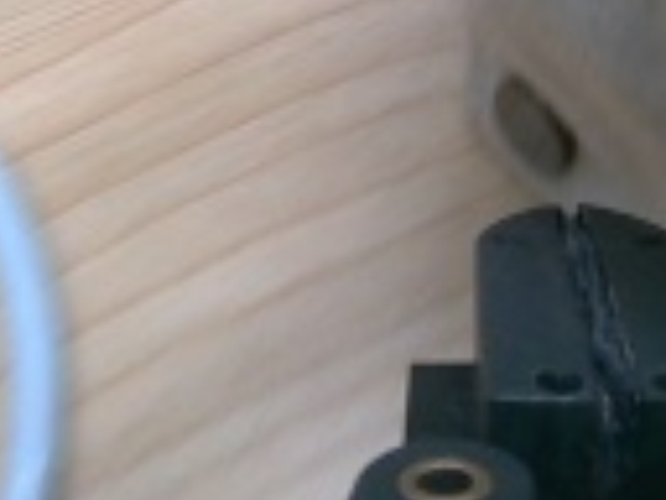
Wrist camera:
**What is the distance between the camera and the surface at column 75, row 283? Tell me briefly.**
The range from the camera to the surface at column 75, row 283 is 13.9 centimeters.

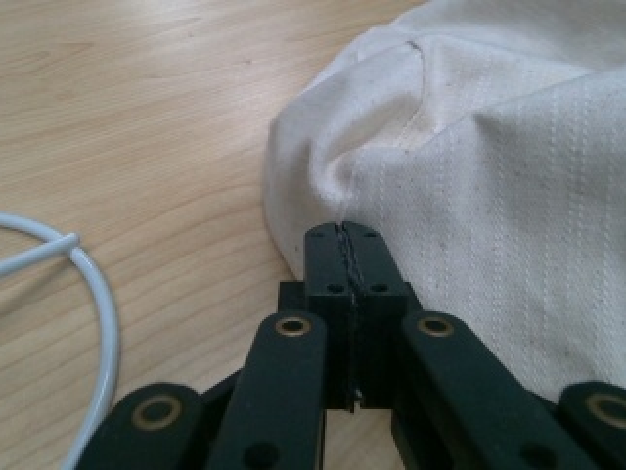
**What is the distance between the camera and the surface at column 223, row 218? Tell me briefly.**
The range from the camera to the surface at column 223, row 218 is 17.8 centimeters.

